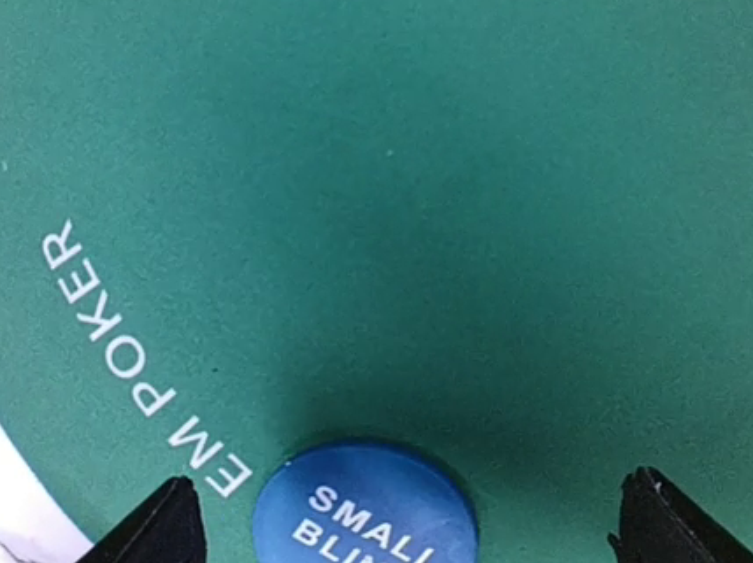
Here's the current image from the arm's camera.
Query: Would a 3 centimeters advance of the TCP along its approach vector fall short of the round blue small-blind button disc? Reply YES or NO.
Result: NO
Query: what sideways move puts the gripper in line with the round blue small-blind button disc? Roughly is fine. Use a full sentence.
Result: The lateral shift required before the jaws line up with the round blue small-blind button disc is 1 centimeter to the left.
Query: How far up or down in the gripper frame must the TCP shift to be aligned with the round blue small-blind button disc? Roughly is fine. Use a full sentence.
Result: In the tool frame, the up-or-down offset from the tool line to the round blue small-blind button disc is 2 centimeters down.
